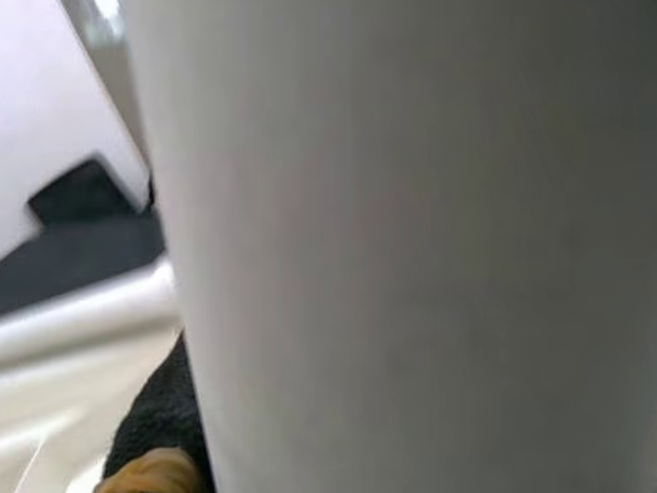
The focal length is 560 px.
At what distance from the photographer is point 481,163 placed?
1.63 inches

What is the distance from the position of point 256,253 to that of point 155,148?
0.052 ft

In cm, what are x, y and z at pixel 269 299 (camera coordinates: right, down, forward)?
(-0.5, 0.5, 5.0)

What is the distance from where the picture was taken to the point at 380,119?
0.136 feet

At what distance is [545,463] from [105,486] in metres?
0.05

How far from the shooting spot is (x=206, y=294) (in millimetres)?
55

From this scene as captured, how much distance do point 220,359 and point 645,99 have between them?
1.74 inches

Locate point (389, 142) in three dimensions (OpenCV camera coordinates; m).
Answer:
(0.005, -0.008, 0.042)

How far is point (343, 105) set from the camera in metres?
0.04

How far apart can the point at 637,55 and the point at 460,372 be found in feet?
0.09

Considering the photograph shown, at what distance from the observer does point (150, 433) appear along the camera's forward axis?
6.7cm

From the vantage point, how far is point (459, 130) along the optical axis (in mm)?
41

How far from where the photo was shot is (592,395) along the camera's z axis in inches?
1.98

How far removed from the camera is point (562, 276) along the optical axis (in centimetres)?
4.5

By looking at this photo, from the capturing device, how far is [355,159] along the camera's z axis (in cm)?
4.3

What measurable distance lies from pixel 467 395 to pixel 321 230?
20 millimetres

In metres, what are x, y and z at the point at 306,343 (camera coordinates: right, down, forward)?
(-0.002, 0.009, 0.050)
